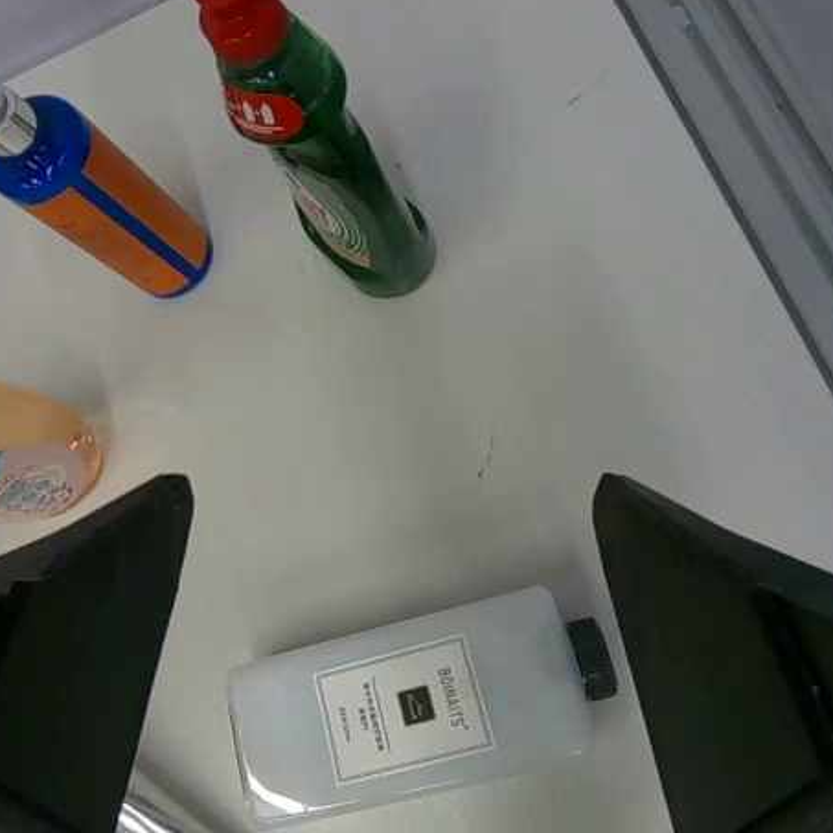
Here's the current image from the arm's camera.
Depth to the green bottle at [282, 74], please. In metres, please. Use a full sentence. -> From the lens, the green bottle at [282, 74] is about 0.265 metres away.
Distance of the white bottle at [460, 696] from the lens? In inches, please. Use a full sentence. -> In camera coordinates, the white bottle at [460, 696] has a depth of 12.5 inches.
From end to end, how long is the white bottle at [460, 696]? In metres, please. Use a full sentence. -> The real-world length of the white bottle at [460, 696] comes to approximately 0.174 metres.
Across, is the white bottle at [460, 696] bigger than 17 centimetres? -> No.
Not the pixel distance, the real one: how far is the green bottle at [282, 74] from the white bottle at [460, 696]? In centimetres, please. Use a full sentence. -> The distance from the green bottle at [282, 74] to the white bottle at [460, 696] is 26.6 centimetres.
